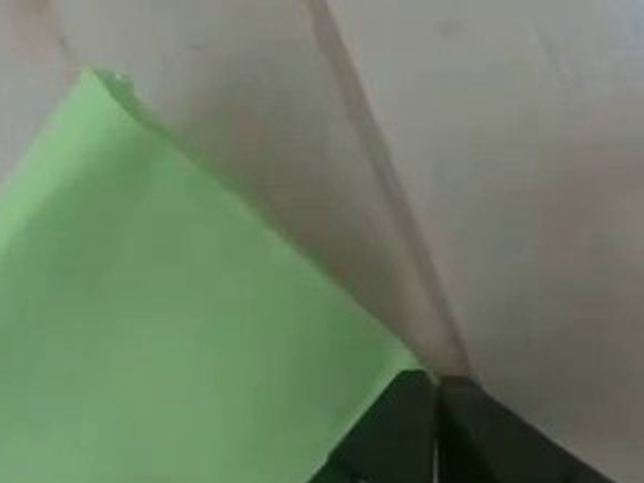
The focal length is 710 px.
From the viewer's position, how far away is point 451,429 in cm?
8.6

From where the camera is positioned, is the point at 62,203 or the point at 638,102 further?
the point at 62,203

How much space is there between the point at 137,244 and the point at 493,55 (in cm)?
5.6

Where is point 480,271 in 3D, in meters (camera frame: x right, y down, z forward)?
(0.021, 0.004, 0.093)

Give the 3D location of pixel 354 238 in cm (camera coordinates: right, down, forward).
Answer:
(0.5, 0.0, 9.8)

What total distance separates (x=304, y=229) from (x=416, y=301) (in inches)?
0.73

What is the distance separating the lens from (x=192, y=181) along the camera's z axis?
10.3 cm

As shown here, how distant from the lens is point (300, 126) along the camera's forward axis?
0.322 feet

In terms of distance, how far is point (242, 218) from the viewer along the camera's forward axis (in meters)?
0.103

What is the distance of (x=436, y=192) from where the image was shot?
0.093m

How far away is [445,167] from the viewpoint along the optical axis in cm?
9.2

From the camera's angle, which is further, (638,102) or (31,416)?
(31,416)

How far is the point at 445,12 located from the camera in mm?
90

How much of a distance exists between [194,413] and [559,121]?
6.8cm

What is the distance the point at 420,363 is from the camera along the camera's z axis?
0.097 m

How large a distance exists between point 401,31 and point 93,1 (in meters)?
0.045

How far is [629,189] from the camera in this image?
86 mm

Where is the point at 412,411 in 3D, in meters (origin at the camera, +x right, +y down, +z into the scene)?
(0.011, 0.021, 0.088)

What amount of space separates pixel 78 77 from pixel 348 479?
0.071 meters

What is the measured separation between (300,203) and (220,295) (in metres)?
0.019
